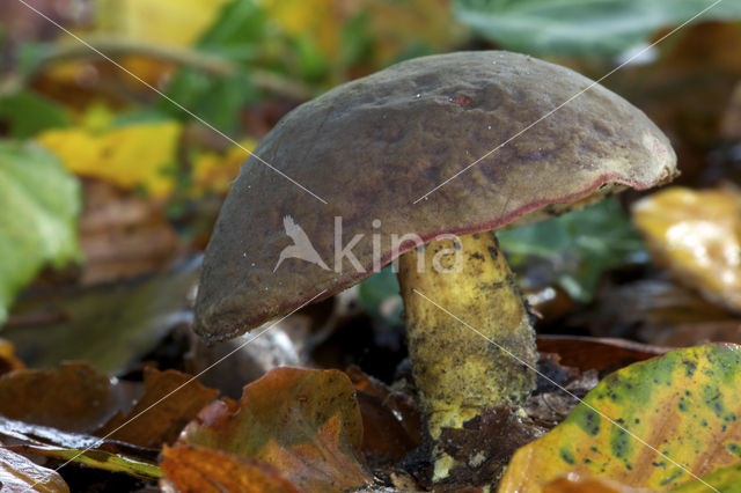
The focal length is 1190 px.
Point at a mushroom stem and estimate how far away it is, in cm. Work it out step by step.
Position in the image: (459, 347)
Edges: (456, 238), (472, 417)
Apparent size = √((472 - 456)² + (417 - 238)²) = 180 px
Actual size ≈ 2.6 cm
Depth = focal length × actual size / apparent size = 1190 × 2.6 / 180 = 17.2 cm
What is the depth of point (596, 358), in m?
0.19
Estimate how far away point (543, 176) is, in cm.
15.5
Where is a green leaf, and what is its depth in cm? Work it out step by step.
Position in the image: (577, 245)
Edges: (506, 252), (640, 238)
Apparent size = √((640 - 506)² + (252 - 238)²) = 135 px
Actual size ≈ 3.0 cm
Depth = focal length × actual size / apparent size = 1190 × 3.0 / 135 = 26.4 cm
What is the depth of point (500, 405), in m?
0.17
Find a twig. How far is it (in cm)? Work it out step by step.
Position in the image: (176, 58)
Edges: (49, 46), (313, 90)
Apparent size = √((313 - 49)² + (90 - 46)²) = 268 px
Actual size ≈ 7.6 cm
Depth = focal length × actual size / apparent size = 1190 × 7.6 / 268 = 33.7 cm
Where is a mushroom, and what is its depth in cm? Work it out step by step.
Position in the image: (413, 211)
Edges: (198, 301), (650, 120)
Apparent size = √((650 - 198)² + (301 - 120)²) = 487 px
Actual size ≈ 6.6 cm
Depth = focal length × actual size / apparent size = 1190 × 6.6 / 487 = 16.1 cm
